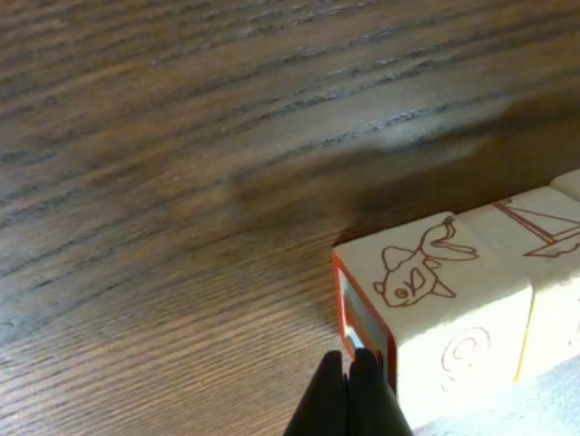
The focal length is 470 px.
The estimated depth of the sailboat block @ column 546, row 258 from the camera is 9.2cm.
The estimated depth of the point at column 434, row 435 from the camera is 16.1cm.
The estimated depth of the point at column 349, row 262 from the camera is 9.8cm.
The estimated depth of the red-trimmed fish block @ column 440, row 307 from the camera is 8.4cm.
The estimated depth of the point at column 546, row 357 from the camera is 9.8cm.
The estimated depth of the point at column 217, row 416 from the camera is 11.9cm.
